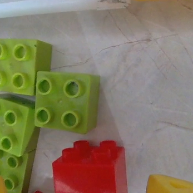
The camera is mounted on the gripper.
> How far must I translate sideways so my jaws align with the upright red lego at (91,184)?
Right: 0.008 meters
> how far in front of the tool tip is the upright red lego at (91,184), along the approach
0.009 meters
